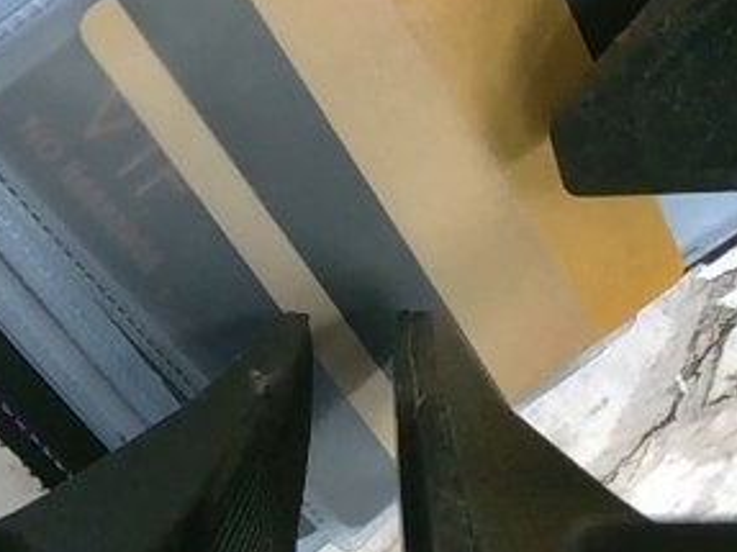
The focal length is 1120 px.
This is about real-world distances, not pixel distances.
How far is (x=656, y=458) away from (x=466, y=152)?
0.08m

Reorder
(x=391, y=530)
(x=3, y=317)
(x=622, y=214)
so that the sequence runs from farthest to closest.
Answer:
(x=391, y=530)
(x=622, y=214)
(x=3, y=317)

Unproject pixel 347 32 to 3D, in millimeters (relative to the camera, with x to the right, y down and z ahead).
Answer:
(-2, -30, 135)

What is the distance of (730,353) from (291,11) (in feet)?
0.36

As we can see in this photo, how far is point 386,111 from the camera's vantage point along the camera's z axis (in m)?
0.14

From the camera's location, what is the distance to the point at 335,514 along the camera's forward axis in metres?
0.17

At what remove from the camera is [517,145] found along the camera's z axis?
15.0 centimetres

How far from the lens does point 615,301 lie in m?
0.17

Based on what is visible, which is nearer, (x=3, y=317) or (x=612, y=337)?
(x=3, y=317)

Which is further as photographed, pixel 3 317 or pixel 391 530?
pixel 391 530

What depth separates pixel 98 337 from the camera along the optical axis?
0.466ft

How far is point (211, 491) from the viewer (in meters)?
0.09

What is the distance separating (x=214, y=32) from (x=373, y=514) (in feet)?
0.26

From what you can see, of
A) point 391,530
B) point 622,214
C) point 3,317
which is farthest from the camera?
point 391,530

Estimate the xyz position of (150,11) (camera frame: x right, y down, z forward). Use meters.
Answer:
(-0.025, -0.030, 0.127)

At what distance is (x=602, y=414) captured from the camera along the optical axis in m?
0.20

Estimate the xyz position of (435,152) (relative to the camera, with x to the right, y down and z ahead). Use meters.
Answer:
(0.009, -0.016, 0.146)

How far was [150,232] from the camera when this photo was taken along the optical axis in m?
0.14

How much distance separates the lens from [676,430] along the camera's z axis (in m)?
0.20

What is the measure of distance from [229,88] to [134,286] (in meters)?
0.03

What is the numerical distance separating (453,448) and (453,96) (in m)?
0.06
